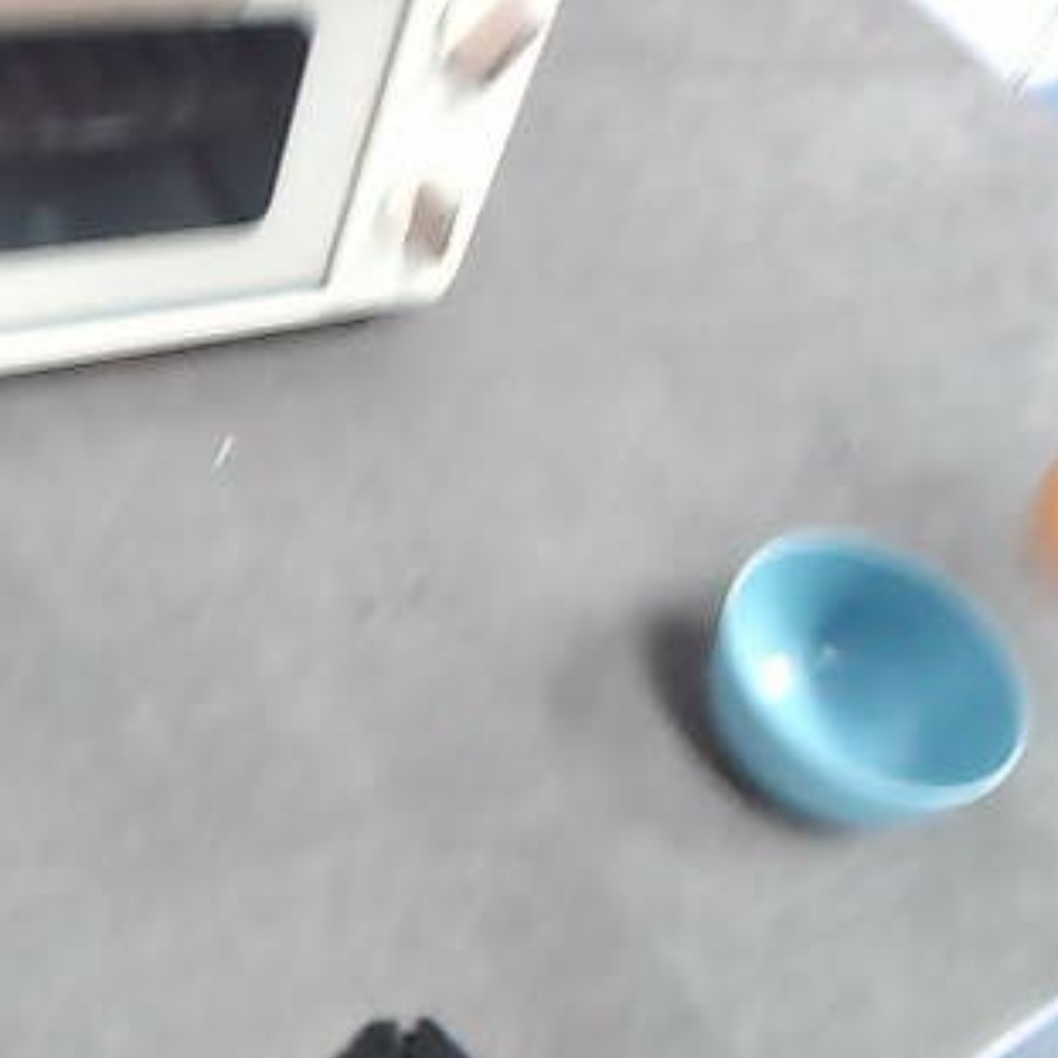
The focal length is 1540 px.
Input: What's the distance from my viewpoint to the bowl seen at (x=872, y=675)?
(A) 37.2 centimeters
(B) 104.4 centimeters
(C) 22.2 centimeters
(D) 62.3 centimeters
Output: D
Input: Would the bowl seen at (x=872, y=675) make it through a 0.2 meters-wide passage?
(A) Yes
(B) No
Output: A
